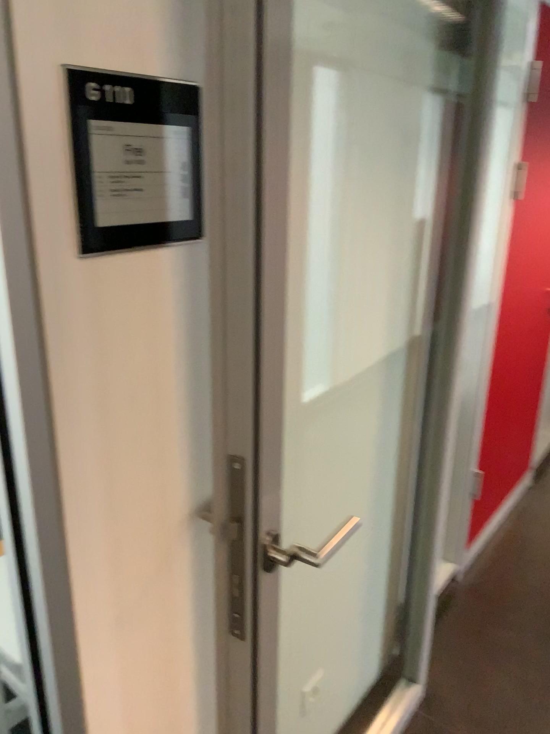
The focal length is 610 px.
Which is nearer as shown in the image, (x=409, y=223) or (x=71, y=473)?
(x=71, y=473)

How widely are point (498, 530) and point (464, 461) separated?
2.02 ft

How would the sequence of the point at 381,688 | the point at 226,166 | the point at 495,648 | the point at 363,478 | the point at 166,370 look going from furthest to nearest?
the point at 495,648, the point at 381,688, the point at 363,478, the point at 166,370, the point at 226,166

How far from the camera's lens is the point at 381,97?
122 centimetres

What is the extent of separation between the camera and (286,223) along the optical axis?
2.75ft

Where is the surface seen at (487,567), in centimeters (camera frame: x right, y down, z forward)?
(89, 87, 255)

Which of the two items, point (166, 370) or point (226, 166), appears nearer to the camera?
point (226, 166)

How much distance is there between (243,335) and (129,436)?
0.74 ft

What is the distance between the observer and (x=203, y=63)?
2.72ft

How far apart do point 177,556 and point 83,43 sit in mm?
744

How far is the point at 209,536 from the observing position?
1128 millimetres

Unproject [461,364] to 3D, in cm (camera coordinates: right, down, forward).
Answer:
(61, 2, 199)

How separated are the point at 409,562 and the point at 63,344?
139cm

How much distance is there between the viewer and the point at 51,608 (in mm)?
860

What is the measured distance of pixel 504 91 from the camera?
53.7 inches

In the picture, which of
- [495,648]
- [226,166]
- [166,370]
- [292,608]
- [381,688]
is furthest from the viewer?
[495,648]

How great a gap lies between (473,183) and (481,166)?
41 mm

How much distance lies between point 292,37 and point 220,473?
2.23 ft

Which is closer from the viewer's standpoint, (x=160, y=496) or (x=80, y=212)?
(x=80, y=212)

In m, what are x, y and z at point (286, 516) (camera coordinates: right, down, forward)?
(0.03, 0.33, 1.27)

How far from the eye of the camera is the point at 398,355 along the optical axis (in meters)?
1.53

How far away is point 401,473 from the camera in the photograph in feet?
5.56

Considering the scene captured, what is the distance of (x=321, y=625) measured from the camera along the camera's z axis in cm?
149
